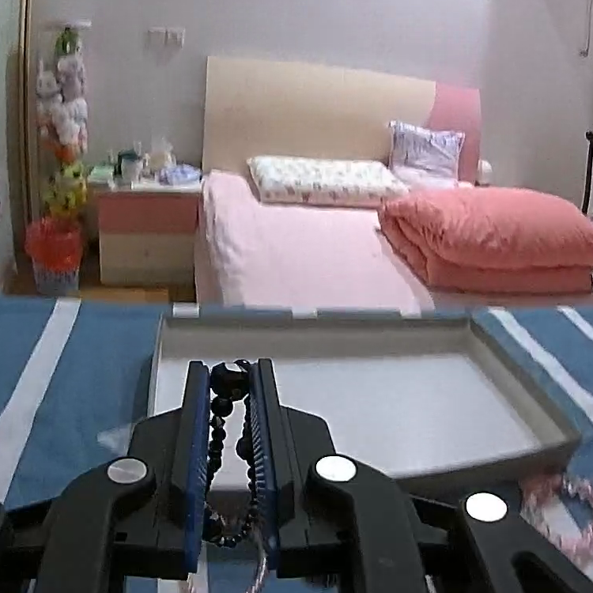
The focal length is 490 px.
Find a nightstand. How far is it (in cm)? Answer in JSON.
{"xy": [145, 220], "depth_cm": 205.8}
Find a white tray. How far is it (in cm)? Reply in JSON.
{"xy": [427, 402], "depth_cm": 38.2}
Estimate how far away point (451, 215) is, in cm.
130.4
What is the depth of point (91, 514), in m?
0.064
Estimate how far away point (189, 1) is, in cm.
206.1
